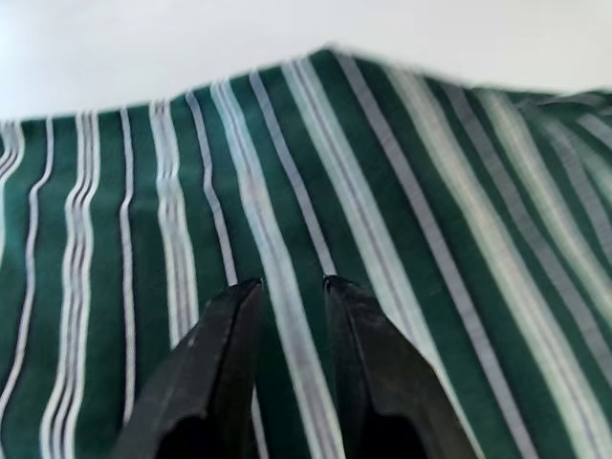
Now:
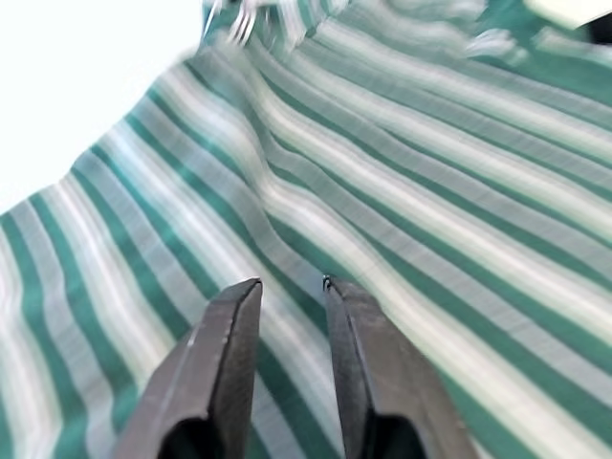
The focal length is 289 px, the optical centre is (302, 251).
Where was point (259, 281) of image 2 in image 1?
on the gripper
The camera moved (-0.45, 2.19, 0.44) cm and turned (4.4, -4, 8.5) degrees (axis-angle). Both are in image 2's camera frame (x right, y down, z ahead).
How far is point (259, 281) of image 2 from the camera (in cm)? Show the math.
In image 1: it moves with the camera, so can't triangulate
Depth by eye ≈ 8.8 cm
